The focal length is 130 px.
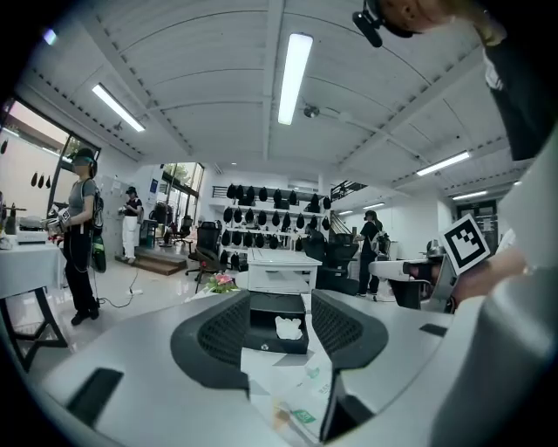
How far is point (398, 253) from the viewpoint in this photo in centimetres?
378.0

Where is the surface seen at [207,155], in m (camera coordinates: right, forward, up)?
(-1.829, 2.797, 1.726)

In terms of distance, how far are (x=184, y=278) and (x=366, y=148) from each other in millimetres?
4260

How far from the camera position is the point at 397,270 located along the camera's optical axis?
163 mm

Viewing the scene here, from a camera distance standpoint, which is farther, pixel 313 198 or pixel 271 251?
pixel 313 198

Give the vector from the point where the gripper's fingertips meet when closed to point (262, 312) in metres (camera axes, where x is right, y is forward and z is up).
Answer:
(-0.073, 0.309, -0.256)

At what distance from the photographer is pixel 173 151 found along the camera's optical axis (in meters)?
2.60

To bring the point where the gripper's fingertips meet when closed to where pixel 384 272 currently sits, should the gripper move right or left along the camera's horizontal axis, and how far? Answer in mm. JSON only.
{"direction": "right", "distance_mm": 169}

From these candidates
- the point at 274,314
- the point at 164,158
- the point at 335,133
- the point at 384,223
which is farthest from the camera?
the point at 384,223

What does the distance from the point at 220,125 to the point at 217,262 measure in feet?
8.39

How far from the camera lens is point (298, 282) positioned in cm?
114.7

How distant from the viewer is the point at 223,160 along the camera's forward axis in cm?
286.8

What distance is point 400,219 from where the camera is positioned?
12.632 feet

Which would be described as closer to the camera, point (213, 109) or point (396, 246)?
point (213, 109)

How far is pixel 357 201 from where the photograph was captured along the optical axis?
16.374ft

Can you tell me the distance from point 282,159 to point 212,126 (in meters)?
1.72

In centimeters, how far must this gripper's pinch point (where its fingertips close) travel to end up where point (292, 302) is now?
46.6

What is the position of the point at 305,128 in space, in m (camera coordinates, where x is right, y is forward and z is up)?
(0.444, 2.054, 1.750)

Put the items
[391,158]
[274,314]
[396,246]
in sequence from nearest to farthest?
[274,314]
[391,158]
[396,246]

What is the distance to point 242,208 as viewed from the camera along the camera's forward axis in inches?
90.45

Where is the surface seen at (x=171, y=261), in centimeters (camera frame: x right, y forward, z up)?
(-236.8, 231.9, -77.8)

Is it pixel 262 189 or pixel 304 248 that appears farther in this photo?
pixel 262 189

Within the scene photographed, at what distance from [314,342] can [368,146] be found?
9.686 feet

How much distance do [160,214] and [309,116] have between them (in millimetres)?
5057

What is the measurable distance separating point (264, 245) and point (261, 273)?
1098mm

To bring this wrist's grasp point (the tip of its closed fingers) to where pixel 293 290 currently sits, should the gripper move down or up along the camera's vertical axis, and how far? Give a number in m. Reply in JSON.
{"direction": "down", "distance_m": 0.479}

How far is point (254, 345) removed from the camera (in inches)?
11.46
